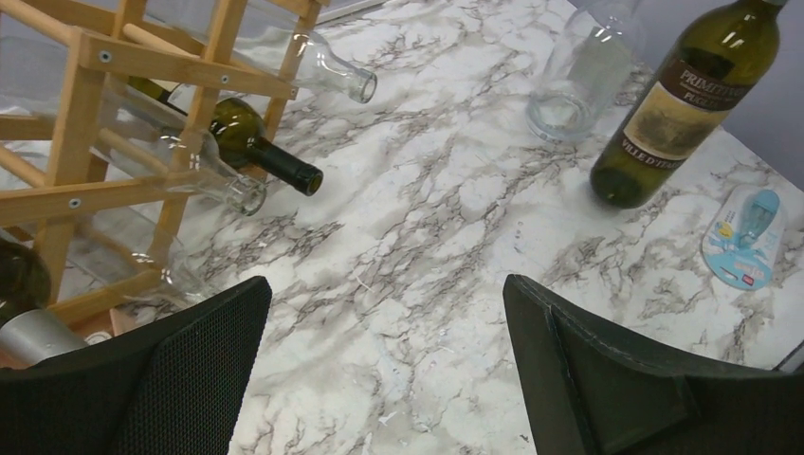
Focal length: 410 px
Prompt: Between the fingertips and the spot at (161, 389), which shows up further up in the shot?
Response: the fingertips

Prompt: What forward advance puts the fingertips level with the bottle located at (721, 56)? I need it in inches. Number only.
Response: 9.4

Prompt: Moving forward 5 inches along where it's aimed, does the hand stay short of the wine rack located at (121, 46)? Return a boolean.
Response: true

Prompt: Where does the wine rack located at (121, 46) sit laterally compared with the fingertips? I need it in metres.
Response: left by 0.174

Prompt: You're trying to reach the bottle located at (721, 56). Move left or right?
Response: right

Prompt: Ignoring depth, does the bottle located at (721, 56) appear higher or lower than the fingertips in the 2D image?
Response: higher

